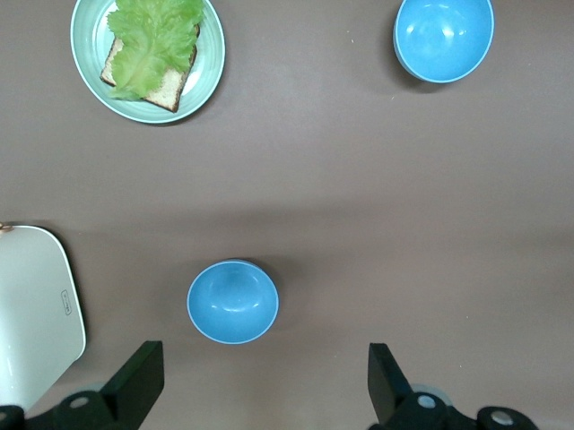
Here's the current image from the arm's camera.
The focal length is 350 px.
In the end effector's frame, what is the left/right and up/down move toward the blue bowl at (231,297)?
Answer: 8.4 cm to the left and 10.0 cm down
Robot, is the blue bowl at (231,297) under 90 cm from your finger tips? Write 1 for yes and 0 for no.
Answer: 1
